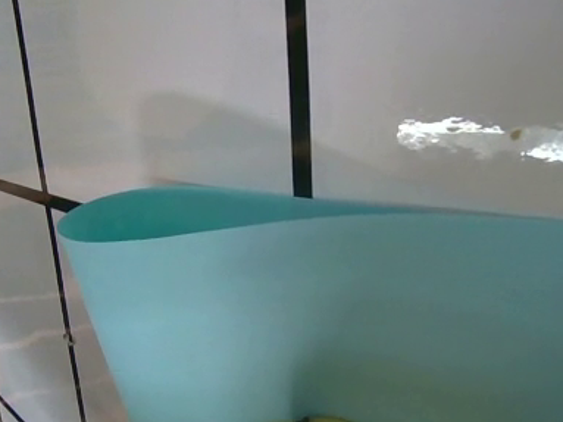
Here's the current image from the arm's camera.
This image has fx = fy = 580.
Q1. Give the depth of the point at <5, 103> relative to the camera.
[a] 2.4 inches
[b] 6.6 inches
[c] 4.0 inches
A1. b

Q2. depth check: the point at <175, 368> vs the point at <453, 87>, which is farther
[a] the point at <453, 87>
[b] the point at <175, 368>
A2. b

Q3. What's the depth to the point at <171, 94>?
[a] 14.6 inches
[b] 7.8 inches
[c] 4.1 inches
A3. c

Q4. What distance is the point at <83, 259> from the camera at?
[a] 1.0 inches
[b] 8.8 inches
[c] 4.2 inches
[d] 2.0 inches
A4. c

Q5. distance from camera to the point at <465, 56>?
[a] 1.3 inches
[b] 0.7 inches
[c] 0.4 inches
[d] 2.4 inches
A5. d

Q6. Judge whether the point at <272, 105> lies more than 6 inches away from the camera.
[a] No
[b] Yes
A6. a

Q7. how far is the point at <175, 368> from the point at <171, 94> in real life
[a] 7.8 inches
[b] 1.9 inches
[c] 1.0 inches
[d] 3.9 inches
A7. b

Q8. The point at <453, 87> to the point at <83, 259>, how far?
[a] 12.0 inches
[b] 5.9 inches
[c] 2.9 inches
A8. c

